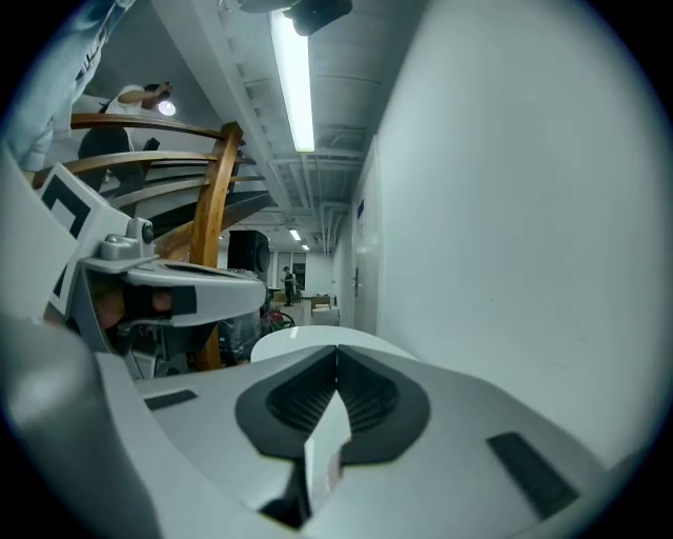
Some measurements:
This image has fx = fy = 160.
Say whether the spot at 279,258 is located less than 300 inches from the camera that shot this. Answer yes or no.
Yes.

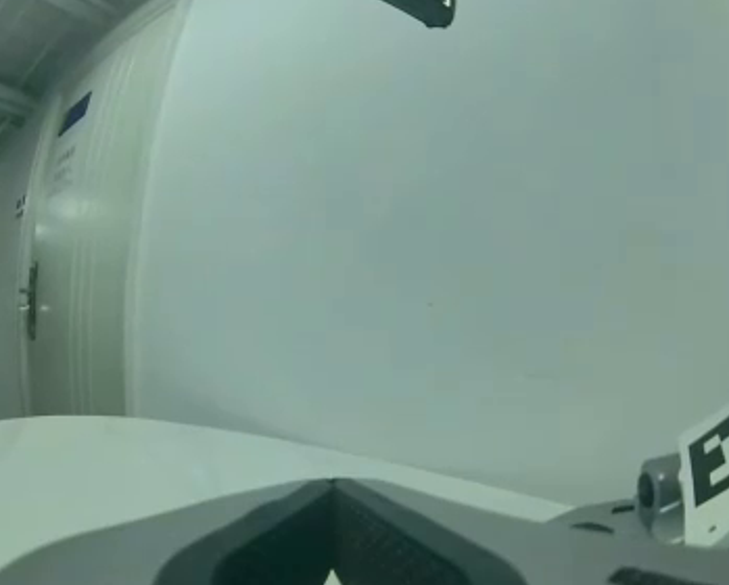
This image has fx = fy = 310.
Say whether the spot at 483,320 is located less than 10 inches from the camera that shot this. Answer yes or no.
No.

